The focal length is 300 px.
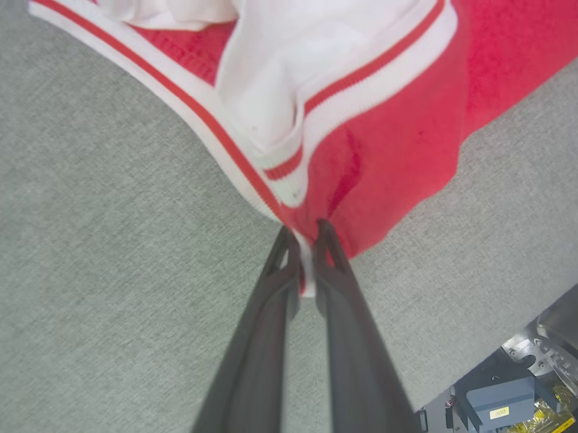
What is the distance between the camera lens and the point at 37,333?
0.150 meters

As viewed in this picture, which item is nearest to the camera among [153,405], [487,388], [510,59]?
[510,59]

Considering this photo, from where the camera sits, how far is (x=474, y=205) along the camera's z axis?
0.462 feet

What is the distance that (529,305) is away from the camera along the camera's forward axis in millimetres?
167

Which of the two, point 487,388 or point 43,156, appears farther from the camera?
point 487,388

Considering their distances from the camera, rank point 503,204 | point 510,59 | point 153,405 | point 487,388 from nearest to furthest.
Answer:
point 510,59 < point 503,204 < point 153,405 < point 487,388

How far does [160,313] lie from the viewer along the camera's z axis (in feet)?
0.485

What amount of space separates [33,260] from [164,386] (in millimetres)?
87

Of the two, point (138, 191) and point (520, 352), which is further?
point (520, 352)

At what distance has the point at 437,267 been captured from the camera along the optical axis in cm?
15.0

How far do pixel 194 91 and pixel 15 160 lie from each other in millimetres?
83

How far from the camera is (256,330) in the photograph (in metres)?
0.065

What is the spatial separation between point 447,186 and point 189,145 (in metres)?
0.122

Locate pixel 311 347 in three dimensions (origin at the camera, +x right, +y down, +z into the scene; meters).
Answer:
(0.012, 0.070, 0.158)

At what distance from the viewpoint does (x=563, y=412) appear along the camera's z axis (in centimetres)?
41.3

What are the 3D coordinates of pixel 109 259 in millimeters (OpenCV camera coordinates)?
(-81, 19, 141)

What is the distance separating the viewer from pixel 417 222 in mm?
141

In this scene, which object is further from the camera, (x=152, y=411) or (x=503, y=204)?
(x=152, y=411)

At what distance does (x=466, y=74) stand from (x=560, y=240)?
118 mm

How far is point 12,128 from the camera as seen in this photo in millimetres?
129

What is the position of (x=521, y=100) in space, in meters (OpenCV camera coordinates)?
(0.112, -0.056, 0.126)

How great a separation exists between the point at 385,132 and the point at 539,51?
3.31 inches

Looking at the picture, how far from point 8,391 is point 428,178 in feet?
0.777
